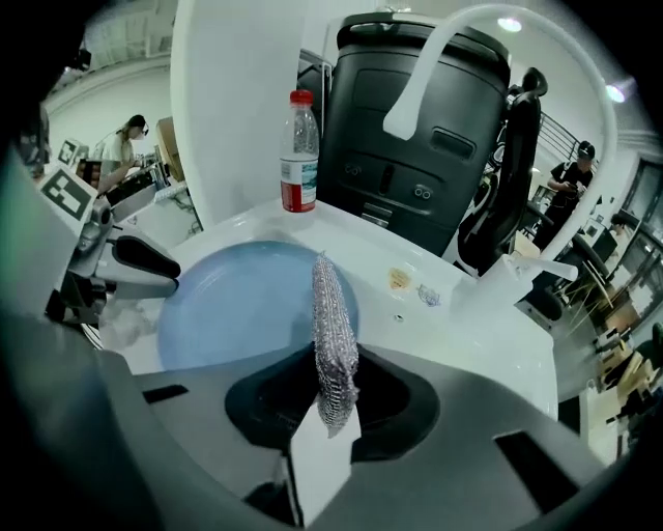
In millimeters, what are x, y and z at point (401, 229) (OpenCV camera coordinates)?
(234, -121, 509)

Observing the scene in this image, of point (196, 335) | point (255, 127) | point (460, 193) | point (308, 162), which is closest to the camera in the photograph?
point (196, 335)

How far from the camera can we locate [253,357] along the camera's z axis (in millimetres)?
157

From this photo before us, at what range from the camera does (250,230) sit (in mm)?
277

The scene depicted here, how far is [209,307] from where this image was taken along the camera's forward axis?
0.590ft

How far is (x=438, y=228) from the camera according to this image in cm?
45.7

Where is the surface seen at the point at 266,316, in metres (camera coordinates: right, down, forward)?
(-0.089, 0.070, 0.194)

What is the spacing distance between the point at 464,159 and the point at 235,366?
25.32 inches

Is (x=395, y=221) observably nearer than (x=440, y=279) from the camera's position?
No

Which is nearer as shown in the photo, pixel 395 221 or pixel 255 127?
pixel 255 127

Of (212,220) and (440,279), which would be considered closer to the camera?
(440,279)

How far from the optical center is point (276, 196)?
39.6cm

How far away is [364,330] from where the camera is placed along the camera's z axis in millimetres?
195

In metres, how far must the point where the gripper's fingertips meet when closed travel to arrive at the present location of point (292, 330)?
0.10

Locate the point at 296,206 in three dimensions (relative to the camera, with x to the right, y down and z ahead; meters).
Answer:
(-0.066, -0.103, 0.266)

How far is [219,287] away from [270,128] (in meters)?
0.35

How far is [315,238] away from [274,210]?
0.420 ft

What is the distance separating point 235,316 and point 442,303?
30.6 cm

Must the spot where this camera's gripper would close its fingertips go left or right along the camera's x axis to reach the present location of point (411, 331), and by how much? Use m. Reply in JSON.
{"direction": "right", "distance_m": 0.114}

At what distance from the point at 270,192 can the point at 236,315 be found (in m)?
0.33

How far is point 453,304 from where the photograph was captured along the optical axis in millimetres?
211

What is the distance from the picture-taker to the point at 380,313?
0.21 metres

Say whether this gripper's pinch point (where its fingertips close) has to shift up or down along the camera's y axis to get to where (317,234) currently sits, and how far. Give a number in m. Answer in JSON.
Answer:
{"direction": "up", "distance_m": 0.110}

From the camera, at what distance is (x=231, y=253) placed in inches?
9.11

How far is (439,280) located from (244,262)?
1.076ft

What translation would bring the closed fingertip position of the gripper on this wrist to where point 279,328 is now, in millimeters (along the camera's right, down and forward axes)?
(-63, 29, 81)

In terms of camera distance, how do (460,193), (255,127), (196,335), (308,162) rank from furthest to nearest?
(460,193), (255,127), (308,162), (196,335)
